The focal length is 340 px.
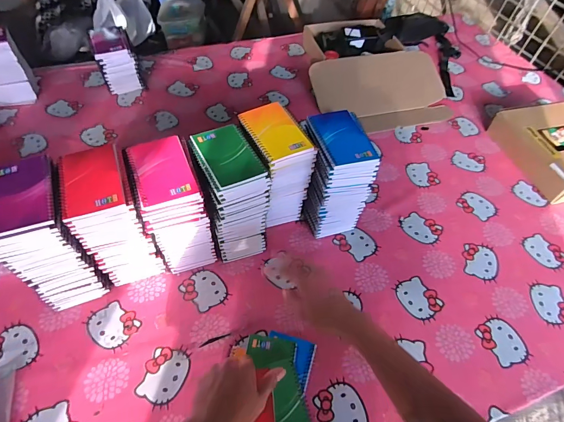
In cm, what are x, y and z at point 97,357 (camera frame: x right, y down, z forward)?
(-30.4, 24.3, 56.7)

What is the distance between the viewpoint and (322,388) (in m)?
0.56

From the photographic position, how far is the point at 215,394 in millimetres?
429

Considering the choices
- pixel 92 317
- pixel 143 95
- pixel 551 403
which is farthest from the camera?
pixel 551 403

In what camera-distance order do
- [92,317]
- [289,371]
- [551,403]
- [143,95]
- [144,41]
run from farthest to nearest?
[144,41] → [551,403] → [143,95] → [92,317] → [289,371]

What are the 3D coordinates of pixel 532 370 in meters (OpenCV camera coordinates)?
(0.432, 0.276, 0.594)

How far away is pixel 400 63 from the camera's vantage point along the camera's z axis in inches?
40.98

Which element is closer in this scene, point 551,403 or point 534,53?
point 534,53

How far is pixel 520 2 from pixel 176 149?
4.655ft

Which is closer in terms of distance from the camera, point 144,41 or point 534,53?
point 534,53

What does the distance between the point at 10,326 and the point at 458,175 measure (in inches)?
39.33

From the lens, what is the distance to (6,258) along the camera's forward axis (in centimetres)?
47.8

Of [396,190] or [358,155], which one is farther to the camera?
[396,190]

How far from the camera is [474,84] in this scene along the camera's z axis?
3.689 feet

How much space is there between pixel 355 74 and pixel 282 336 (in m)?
0.77

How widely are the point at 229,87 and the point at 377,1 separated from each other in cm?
127.0

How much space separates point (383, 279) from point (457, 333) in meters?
0.16

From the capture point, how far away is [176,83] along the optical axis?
3.412ft

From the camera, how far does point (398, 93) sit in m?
1.02

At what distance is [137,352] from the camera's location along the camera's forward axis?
57.7 cm

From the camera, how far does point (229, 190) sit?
52.9 centimetres

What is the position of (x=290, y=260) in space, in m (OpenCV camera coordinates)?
(0.018, 0.099, 0.690)

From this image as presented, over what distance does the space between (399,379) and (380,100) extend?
2.644ft
